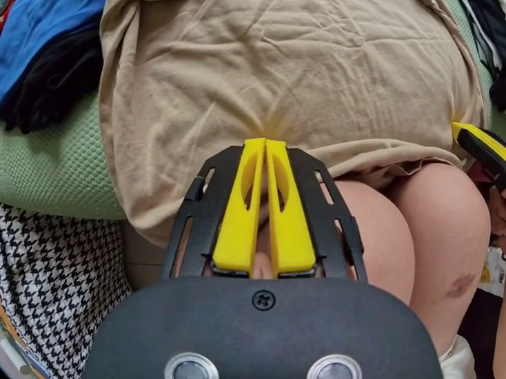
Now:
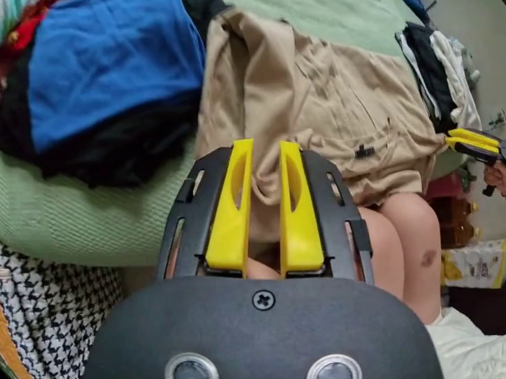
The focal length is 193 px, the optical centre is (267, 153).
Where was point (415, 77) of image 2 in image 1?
[464, 13]
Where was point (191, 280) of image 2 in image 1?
on the gripper
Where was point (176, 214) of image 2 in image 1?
on the gripper
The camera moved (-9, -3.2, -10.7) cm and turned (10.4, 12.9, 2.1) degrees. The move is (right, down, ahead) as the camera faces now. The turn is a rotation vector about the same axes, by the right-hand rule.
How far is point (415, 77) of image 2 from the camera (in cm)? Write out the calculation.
Same point in image 1: (464, 13)
Lens distortion: too large to triangulate
Estimated depth ~ 43.2 cm
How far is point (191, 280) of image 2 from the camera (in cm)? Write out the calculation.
Same point in image 1: it moves with the camera, so can't triangulate
Estimated depth ~ 5.0 cm
